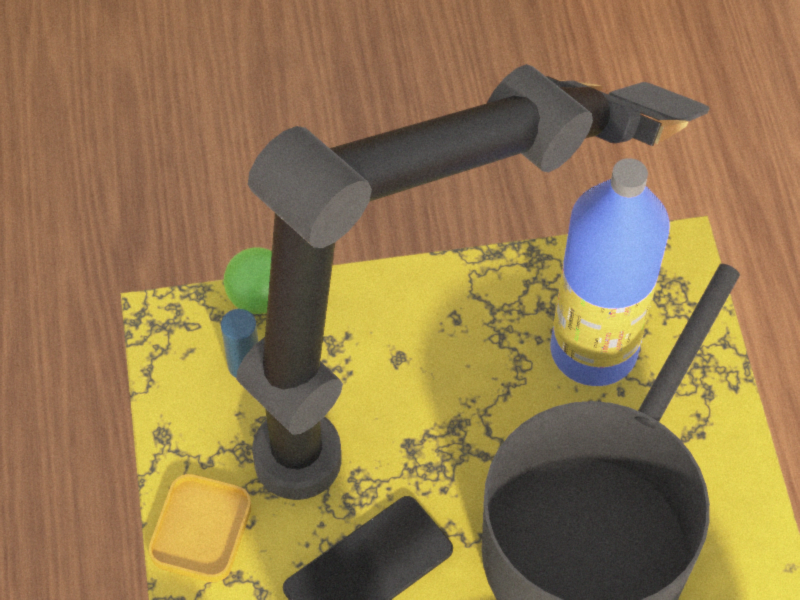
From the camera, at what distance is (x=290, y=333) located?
4.855 ft

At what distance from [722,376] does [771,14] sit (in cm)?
129.7

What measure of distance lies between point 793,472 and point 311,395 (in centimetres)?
116.3

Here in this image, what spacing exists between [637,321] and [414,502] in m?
0.271

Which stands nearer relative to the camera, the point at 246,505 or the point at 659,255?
the point at 659,255

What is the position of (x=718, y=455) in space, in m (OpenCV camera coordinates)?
(0.309, 0.151, 1.733)

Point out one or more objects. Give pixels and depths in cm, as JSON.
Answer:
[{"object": "phone", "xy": [375, 558], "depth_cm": 167.0}, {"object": "tray", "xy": [200, 528], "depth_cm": 169.0}]

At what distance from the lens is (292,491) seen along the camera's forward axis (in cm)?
168.7

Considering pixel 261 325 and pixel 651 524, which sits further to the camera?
pixel 261 325

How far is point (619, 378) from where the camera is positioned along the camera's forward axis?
176.9cm

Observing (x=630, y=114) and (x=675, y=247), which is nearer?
(x=630, y=114)

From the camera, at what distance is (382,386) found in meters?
1.769

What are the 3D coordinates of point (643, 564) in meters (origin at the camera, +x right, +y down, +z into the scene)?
(0.228, 0.247, 1.672)

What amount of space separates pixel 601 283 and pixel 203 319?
43.2 cm

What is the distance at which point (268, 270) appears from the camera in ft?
5.779

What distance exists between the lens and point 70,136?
2.792m

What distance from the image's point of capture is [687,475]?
5.341 feet

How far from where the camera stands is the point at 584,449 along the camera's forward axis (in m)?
1.710
